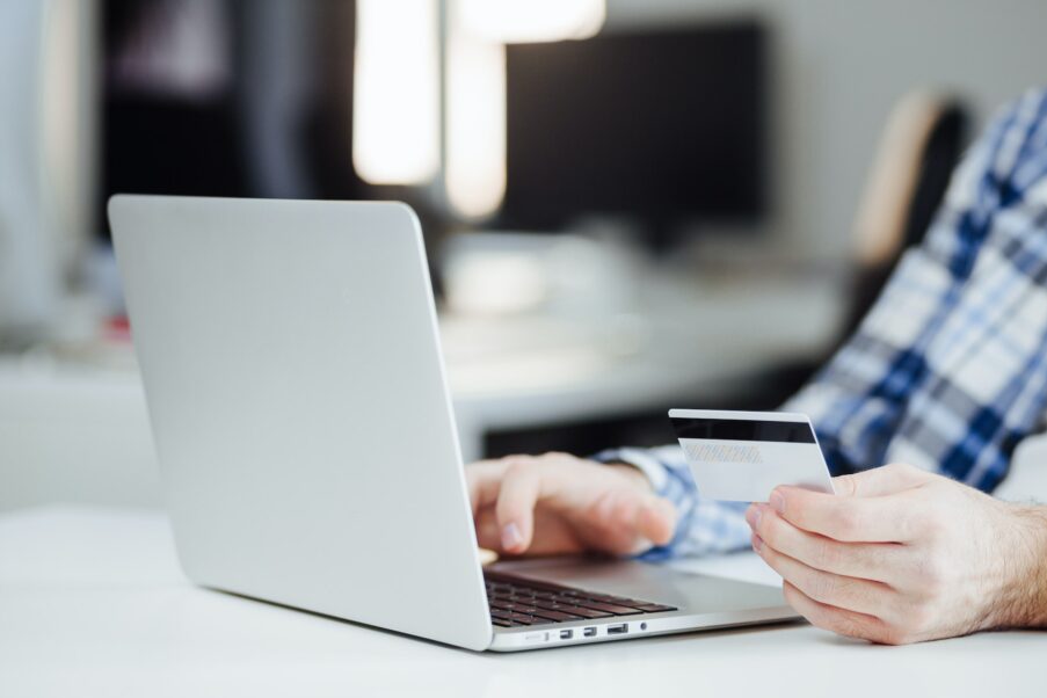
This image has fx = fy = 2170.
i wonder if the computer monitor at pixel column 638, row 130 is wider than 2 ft No
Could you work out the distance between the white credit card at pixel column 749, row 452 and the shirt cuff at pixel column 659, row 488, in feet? That's roughly 1.2 ft.
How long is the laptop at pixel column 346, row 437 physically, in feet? I'd put the laptop at pixel column 346, row 437 at 1.2 ft.
